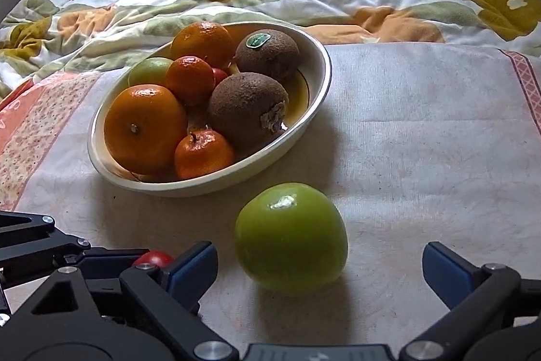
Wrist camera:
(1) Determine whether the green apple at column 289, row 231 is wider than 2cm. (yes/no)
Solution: Yes
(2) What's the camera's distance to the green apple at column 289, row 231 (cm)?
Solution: 15.5cm
